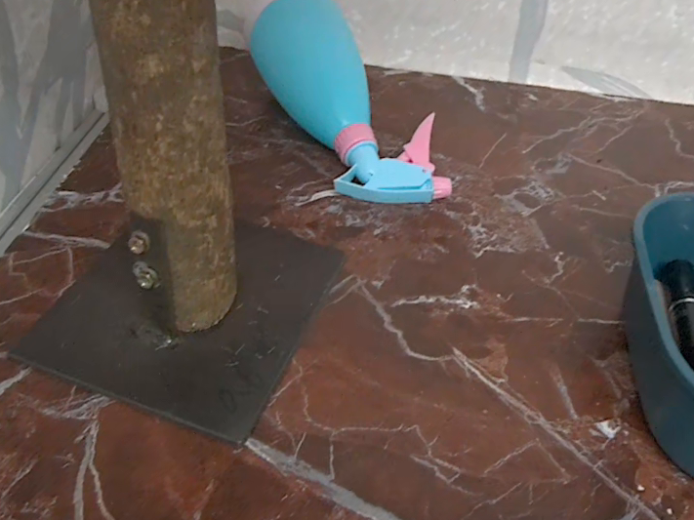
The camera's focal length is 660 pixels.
### Work out how far the point at (x=376, y=277) is from the camera's viewpoint.
16.7 inches.

### Out of the point at (x=329, y=127) and the point at (x=190, y=73), which one is the farther away?
The point at (x=329, y=127).

### Which of the two, the point at (x=615, y=211) or the point at (x=157, y=138), is further from the camera?
The point at (x=615, y=211).

### Any idea how far the point at (x=157, y=138) is from the point at (x=584, y=161)?
14.3 inches.

